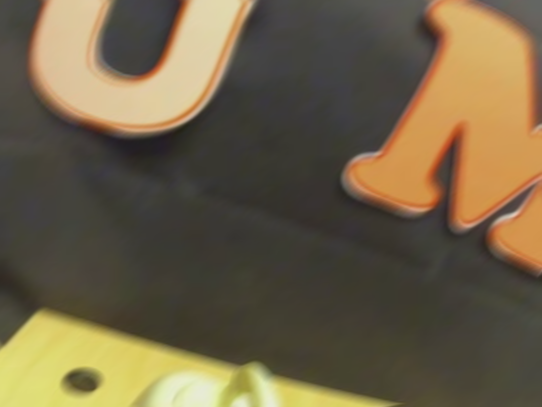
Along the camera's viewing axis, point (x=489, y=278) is 546 mm out.
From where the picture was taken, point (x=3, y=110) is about 472 mm away.
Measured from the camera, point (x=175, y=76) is 452 mm away.
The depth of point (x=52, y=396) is 508 mm.
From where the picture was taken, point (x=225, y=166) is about 502 mm away.
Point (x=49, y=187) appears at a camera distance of 516 mm.
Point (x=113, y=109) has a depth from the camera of 469 mm.
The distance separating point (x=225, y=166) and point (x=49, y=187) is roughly 240 mm.
